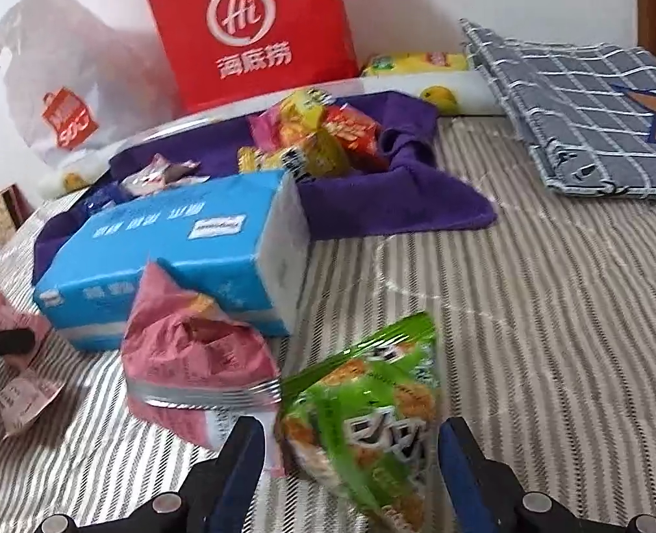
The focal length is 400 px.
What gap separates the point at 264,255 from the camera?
0.175 metres

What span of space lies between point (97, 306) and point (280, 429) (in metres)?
0.131

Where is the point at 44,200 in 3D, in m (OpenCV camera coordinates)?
(-0.454, -0.123, 0.520)

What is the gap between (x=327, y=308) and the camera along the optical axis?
0.687 ft

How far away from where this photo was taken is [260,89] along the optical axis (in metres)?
0.463

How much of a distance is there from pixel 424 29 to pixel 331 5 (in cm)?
18.4

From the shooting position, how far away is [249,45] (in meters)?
0.429

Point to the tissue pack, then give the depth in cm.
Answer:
[176, 256], 17.5 cm

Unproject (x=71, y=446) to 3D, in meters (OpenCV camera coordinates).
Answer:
(-0.142, 0.091, 0.168)

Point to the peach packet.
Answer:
(4, 318)

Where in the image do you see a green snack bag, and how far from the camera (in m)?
(371,425), 0.112 m

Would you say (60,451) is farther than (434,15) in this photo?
No

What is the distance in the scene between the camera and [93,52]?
0.411 metres

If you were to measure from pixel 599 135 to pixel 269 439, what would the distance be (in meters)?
0.326

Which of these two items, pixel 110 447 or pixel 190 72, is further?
pixel 190 72

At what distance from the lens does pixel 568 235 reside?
0.721 ft

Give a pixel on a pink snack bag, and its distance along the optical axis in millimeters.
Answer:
(189,360), 132 millimeters

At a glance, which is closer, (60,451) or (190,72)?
(60,451)

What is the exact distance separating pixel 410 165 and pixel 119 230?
17.6 centimetres

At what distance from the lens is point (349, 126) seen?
0.882 feet

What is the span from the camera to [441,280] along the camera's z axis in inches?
8.27
